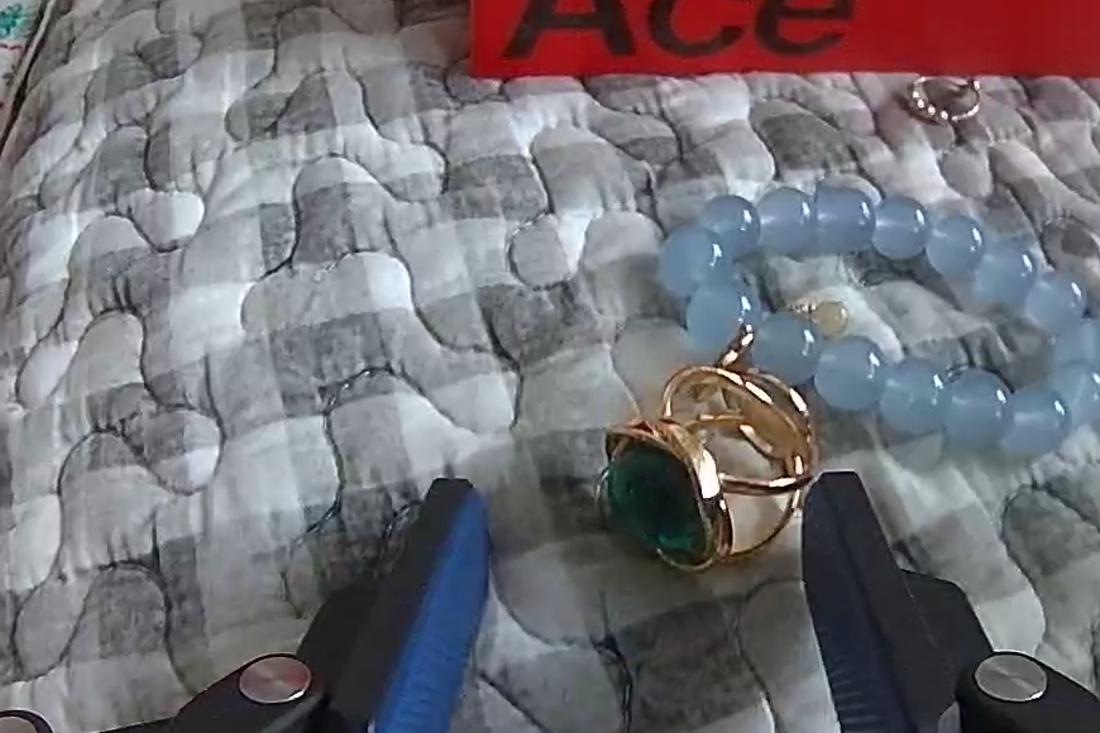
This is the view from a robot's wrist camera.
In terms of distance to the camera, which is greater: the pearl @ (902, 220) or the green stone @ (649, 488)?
the pearl
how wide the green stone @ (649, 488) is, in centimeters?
Approximately 1.5 centimeters.
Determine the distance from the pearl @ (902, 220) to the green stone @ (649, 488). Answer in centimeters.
approx 7.8 centimeters
